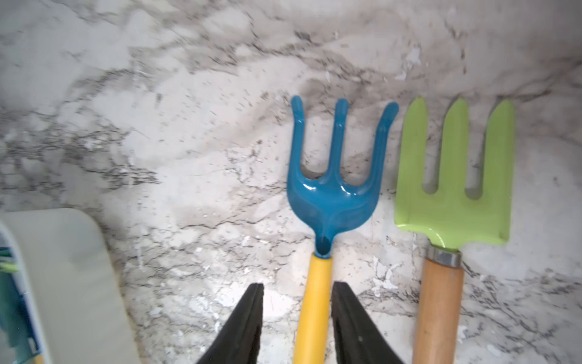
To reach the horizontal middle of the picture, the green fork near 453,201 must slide left.
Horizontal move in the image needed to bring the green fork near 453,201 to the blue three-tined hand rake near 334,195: left.
